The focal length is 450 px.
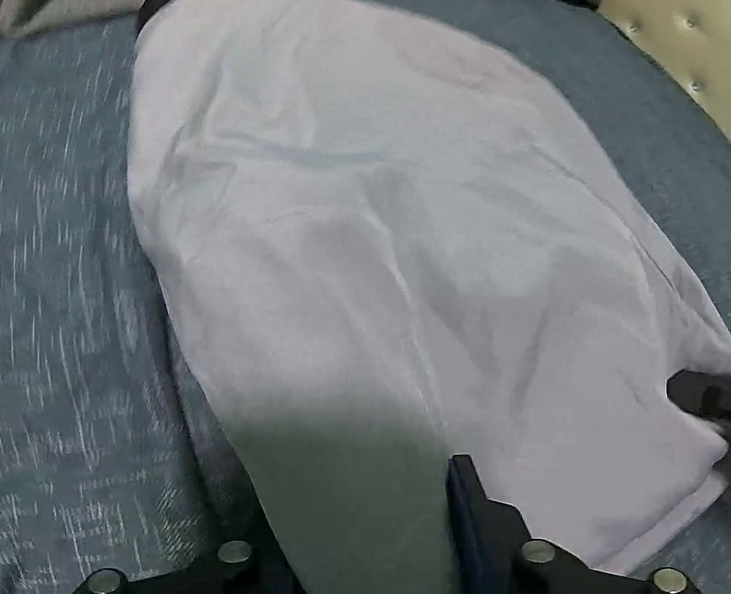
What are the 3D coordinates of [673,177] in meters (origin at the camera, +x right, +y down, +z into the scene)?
(0.321, -0.138, 0.391)

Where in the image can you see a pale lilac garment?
[384,229]

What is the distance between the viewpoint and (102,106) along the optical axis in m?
0.205

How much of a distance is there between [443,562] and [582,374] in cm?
7.8

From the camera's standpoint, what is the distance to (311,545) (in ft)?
0.249

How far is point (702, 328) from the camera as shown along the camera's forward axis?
0.488 feet

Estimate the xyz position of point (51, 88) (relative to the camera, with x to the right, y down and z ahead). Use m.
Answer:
(-0.187, -0.132, 0.204)

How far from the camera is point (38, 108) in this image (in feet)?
0.634

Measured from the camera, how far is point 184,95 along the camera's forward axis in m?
0.149

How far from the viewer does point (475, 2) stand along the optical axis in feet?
1.678

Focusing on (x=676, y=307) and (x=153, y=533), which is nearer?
(x=153, y=533)

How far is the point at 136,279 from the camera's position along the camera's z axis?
0.157 m

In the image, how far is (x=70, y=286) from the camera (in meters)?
0.149

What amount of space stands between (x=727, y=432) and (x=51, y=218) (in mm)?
295

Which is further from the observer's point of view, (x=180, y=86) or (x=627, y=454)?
(x=180, y=86)

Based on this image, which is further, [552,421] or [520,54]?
[520,54]

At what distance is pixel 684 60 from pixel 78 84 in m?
0.895

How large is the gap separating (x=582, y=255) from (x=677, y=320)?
5.3cm
